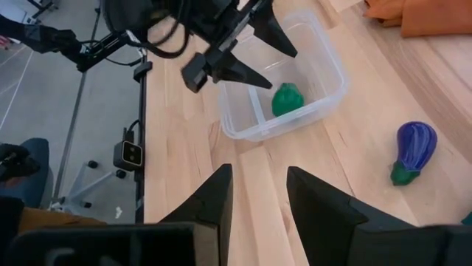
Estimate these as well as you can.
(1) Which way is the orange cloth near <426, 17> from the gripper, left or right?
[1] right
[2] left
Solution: 1
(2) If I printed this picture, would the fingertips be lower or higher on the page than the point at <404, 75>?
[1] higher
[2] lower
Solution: 2
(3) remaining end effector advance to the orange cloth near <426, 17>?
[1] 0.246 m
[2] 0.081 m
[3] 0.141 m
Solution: 1
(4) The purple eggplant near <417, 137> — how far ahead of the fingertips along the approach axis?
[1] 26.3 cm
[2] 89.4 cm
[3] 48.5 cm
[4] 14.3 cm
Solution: 4
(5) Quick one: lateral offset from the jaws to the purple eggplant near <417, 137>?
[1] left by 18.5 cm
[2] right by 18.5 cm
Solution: 2
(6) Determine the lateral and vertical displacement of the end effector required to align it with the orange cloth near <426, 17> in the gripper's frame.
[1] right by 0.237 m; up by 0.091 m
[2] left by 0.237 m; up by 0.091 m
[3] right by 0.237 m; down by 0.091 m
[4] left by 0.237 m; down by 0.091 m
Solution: 1
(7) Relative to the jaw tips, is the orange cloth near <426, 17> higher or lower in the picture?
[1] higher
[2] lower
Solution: 1
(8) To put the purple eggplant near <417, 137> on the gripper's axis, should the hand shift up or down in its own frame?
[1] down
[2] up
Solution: 1
